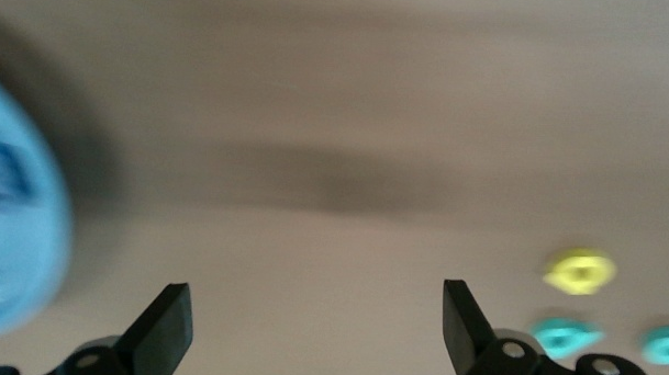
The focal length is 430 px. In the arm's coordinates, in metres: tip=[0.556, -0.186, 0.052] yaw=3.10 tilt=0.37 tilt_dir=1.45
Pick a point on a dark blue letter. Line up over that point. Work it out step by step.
Dark blue letter: pixel (8, 173)
Spot straight below the gripper: (329, 198)
Error right in the image ≈ -0.154 m
Error up in the image ≈ 0.022 m
Image right, in the arm's axes = (cos(yaw), sin(yaw)) = (cos(3.10), sin(3.10)) = (-0.999, 0.042)
Image up, in the arm's axes = (-sin(yaw), cos(yaw)) = (-0.042, -0.999)
Move = error right × image right + error up × image up = -0.154 × (-0.999, 0.042) + 0.022 × (-0.042, -0.999) = (0.153, -0.028) m
Target = tip + move = (0.556, -0.186) + (0.153, -0.028) = (0.709, -0.214) m
Distance to move = √(0.153² + (-0.028)²) = 0.156 m
Lined up already (within 0.02 m)? 0.156 ≥ 0.02, so no
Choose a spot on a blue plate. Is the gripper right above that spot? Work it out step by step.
Blue plate: pixel (19, 234)
Spot straight below the gripper: (329, 198)
Error right in the image ≈ -0.163 m
Error up in the image ≈ -0.017 m
Image right, in the arm's axes = (cos(yaw), sin(yaw)) = (cos(3.10), sin(3.10)) = (-0.999, 0.042)
Image up, in the arm's axes = (-sin(yaw), cos(yaw)) = (-0.042, -0.999)
Move = error right × image right + error up × image up = -0.163 × (-0.999, 0.042) + (-0.017) × (-0.042, -0.999) = (0.164, 0.010) m
Target = tip + move = (0.556, -0.186) + (0.164, 0.010) = (0.720, -0.176) m
Distance to move = √(0.164² + 0.010²) = 0.164 m
Lined up (within 0.02 m)? 0.164 ≥ 0.02, so no
